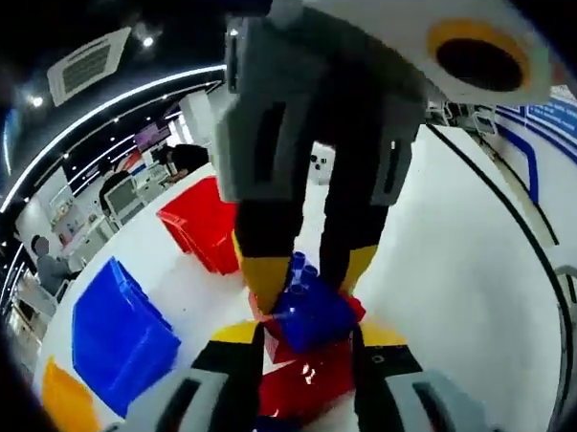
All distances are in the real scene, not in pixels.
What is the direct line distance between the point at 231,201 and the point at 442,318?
I get 15.7 centimeters.
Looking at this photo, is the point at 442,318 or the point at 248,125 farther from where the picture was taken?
The point at 442,318, by depth.
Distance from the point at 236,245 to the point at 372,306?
It comes to 11.7 centimeters.
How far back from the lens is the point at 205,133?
I'd say 462.8 centimeters.
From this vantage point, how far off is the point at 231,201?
I'd say 6.8 centimeters.
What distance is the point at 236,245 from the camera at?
Close to 8.1 centimeters.
